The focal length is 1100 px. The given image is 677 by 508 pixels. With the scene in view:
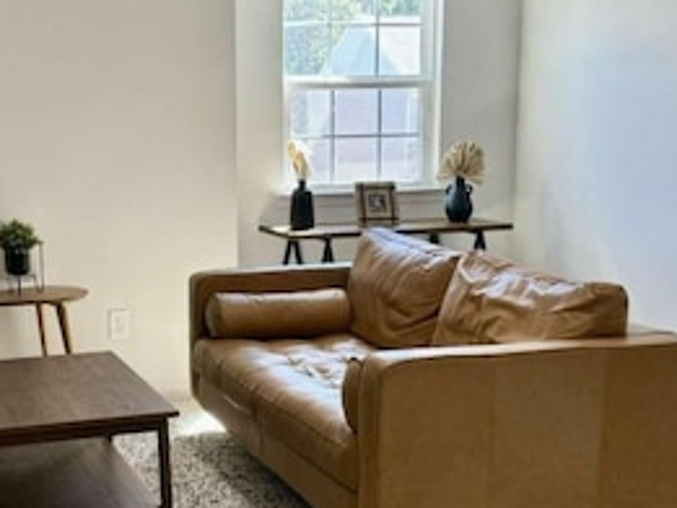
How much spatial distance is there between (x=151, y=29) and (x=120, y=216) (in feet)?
2.69

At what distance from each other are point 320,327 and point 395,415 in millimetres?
1505

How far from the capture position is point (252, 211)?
5650 millimetres

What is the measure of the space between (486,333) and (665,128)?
2.14m

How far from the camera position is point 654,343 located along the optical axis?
9.78 ft

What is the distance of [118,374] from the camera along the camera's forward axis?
10.9 feet

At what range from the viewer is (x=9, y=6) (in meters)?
4.50

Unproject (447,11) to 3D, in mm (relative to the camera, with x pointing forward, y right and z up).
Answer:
(6004, 569, 1290)

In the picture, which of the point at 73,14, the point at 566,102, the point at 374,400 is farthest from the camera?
the point at 566,102

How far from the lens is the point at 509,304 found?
330cm

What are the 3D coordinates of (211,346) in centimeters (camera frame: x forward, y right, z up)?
(405, -48, -34)

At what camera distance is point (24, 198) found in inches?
181

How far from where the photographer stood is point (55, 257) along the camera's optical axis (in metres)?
4.68

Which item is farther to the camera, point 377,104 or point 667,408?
point 377,104

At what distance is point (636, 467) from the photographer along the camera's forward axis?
301 centimetres

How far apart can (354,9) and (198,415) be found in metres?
2.45

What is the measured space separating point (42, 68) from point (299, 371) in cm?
190

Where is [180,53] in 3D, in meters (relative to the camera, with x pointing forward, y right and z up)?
(4.79, -0.70, 0.88)

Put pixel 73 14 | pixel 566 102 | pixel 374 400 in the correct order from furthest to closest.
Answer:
pixel 566 102
pixel 73 14
pixel 374 400

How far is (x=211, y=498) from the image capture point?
3.51 meters

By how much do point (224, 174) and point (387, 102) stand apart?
1380 mm

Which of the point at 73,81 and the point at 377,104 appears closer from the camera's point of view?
the point at 73,81

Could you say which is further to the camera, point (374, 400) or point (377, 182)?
point (377, 182)
